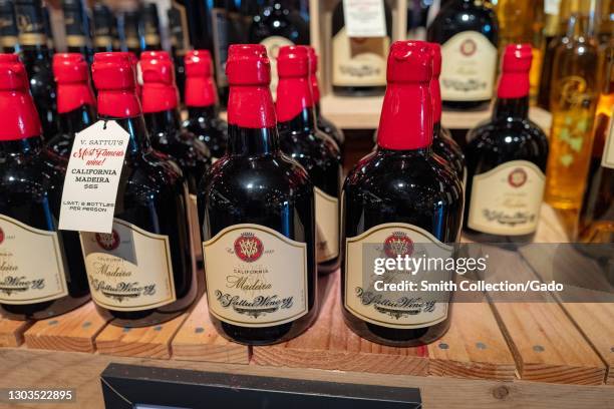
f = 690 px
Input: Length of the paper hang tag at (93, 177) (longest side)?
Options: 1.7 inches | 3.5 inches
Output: 3.5 inches
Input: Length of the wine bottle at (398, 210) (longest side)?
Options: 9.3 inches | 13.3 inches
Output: 9.3 inches
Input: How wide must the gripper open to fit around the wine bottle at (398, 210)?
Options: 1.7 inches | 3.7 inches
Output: 3.7 inches
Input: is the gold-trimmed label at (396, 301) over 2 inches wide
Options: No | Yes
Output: Yes
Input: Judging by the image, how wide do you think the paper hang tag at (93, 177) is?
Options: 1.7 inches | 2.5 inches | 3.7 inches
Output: 1.7 inches
